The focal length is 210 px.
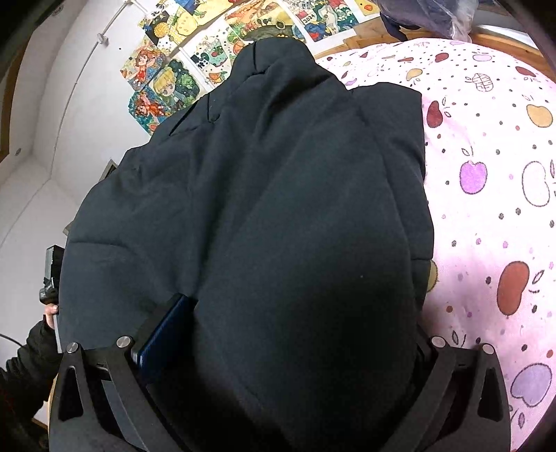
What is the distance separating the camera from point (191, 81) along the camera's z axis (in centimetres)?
82.4

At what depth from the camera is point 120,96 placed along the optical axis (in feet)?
2.727

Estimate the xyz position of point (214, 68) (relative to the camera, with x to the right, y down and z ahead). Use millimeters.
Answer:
(-314, -803, 777)

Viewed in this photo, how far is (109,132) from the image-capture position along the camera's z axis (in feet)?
3.314

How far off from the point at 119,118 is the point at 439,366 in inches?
63.86

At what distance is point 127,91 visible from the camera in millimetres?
816

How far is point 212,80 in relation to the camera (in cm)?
82.5

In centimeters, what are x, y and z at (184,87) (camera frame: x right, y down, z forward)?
(-49.8, -76.8, 84.5)

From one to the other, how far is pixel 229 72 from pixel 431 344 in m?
1.140

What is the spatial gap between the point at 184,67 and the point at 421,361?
1.254 m

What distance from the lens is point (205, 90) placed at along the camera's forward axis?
0.864 meters

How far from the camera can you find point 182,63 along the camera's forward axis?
2.437 ft

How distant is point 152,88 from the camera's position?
0.829 metres

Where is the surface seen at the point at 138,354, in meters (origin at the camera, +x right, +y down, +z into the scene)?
(-0.050, 0.043, 0.055)

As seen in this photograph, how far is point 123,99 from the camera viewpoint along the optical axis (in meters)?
0.854
